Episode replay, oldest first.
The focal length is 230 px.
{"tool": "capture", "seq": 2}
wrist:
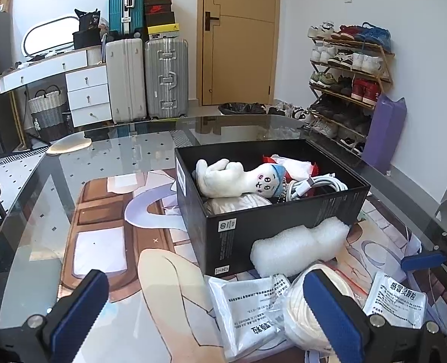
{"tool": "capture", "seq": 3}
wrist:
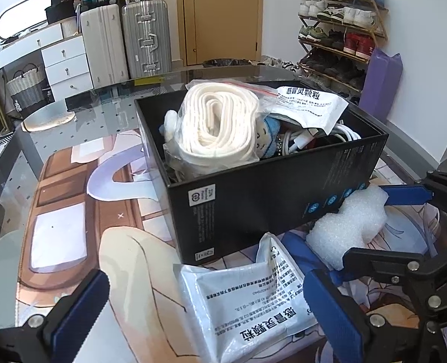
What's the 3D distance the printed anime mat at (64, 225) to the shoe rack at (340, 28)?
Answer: 1883 millimeters
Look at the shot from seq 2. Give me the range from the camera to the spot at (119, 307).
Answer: 154 millimeters
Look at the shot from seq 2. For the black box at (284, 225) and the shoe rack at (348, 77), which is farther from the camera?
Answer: the shoe rack
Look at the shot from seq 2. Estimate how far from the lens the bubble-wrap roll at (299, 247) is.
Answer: 174 millimeters
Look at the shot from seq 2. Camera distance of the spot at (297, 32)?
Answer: 1988 millimeters
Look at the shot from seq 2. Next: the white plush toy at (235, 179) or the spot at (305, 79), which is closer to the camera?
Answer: the white plush toy at (235, 179)
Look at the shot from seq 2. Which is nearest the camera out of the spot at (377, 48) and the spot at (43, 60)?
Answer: the spot at (377, 48)
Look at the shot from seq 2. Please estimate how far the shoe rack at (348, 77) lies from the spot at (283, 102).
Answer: 1058 millimeters
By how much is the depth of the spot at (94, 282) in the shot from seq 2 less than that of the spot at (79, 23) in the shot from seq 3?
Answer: 1092 millimeters
